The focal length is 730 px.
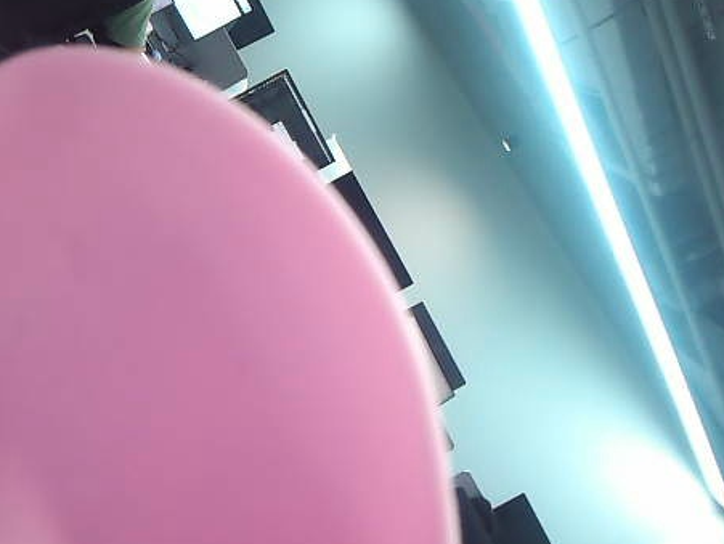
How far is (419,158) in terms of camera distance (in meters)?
5.835

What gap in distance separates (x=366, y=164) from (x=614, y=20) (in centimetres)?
216.0

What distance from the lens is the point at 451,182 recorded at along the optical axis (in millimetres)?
5810

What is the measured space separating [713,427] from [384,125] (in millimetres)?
3326

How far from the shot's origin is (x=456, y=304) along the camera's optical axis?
18.538 ft

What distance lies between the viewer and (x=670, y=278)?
496.5 cm

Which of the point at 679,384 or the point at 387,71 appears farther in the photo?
the point at 387,71

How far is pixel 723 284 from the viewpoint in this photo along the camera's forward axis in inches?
197.39

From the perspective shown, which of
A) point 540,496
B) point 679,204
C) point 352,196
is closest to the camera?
point 352,196

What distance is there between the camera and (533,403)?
5537mm

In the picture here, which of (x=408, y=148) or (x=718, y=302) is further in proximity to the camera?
(x=408, y=148)

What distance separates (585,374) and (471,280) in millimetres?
1105

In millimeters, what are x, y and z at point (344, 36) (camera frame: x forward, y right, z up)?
(5971, -147, 1961)

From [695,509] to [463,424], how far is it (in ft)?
5.779

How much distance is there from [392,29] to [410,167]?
1201mm

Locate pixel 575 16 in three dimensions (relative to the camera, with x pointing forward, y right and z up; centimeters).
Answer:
(462.1, 137.3, 164.2)

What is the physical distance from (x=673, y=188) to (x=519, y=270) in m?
1.326

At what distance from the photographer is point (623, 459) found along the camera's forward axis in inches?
215.33

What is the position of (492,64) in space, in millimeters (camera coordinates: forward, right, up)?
(5860, 1059, 1686)

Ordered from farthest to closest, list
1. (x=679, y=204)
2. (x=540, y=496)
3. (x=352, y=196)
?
(x=540, y=496) > (x=679, y=204) > (x=352, y=196)

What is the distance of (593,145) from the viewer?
4.866m

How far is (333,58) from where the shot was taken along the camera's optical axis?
5.939 metres

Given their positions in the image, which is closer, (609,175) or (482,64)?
(609,175)
